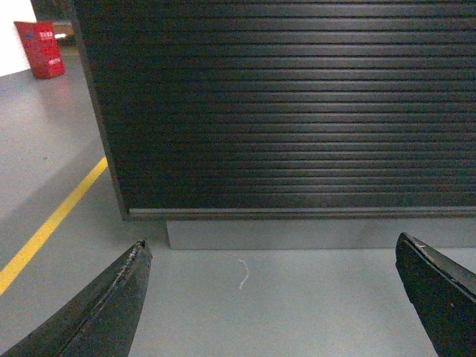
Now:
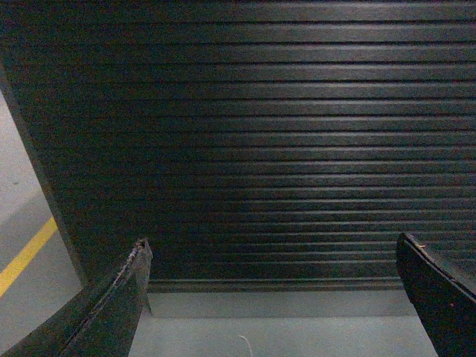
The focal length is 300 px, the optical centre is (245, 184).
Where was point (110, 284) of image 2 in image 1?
on the gripper
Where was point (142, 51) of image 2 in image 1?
[176, 50]
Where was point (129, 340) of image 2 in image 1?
on the gripper
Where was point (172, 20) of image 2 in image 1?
[194, 31]
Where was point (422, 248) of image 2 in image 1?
on the gripper
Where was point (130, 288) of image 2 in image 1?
on the gripper
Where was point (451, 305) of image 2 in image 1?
on the gripper
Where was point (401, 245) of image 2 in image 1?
on the gripper
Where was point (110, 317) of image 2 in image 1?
on the gripper
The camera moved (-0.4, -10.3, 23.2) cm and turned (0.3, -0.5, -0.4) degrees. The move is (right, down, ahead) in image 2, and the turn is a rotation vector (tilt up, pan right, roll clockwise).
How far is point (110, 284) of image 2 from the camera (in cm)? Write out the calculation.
Match in image 1: it moves with the camera, so can't triangulate
Estimated depth ≈ 7.7 cm
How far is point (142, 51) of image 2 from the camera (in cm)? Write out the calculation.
Match in image 1: (176, 50)
Lens distortion: small
Corrected for the turn = (176, 50) rotated by (-0.3, 0.5, 0.4) degrees = (180, 52)
Disparity in x = 180 - 142 = 38 px
Pixels from centre = 180 - 245 = -65 px
Depth = (focal length * move right - pixels from centre * move ahead) / disparity = (300 * (-0.4) - (-65) * 23.2) / 38 = (-120 - (-1508)) / 38 = 1388 / 38 = 36.5 cm
